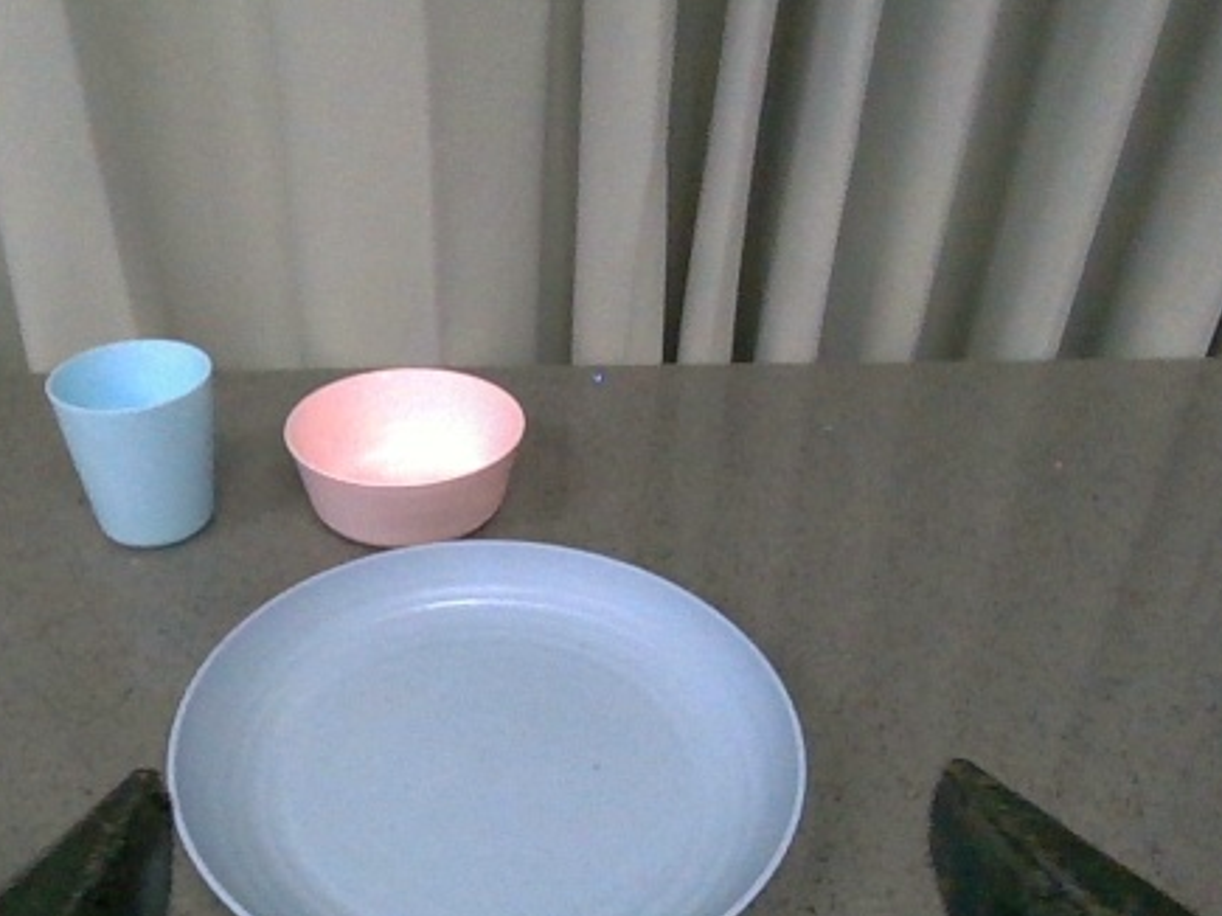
**Question:** If the camera wanted to lean toward the cup, which way would it lean, right or left?
A) left
B) right
**Answer:** A

**Question:** Someone facing the camera is told to glance toward the cup. With 12 o'clock straight ahead, should they glance nearer 3 o'clock or 9 o'clock?
A) 3 o'clock
B) 9 o'clock
**Answer:** A

